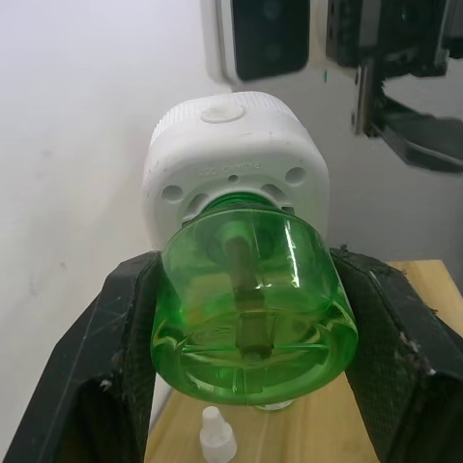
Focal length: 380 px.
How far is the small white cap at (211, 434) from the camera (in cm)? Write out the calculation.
True span ≈ 2.5 cm
Edge pixels: (199, 434), (233, 434)
Apparent span = 233 − 199 = 34 px
Distance = focal length × true span / apparent span = 380 × 2.5 / 34 = 27.9 cm
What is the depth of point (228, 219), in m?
0.083
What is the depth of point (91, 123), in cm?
29.8
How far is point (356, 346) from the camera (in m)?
0.074
